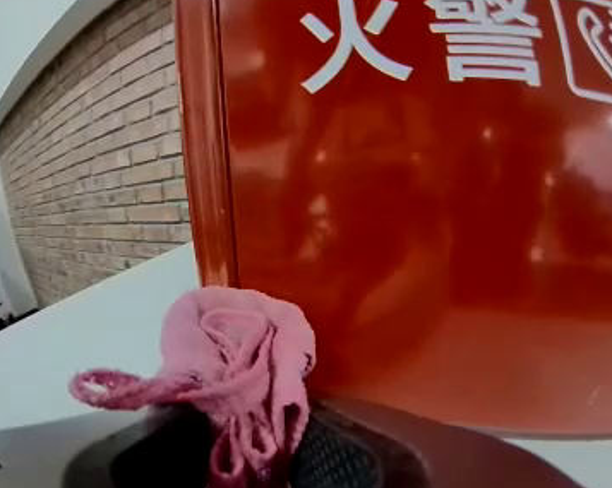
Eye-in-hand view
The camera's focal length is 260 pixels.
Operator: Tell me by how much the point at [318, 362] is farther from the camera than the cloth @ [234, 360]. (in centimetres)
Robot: 2.4
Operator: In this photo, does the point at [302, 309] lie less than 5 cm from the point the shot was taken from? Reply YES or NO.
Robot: NO
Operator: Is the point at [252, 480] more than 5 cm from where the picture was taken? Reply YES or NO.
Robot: YES
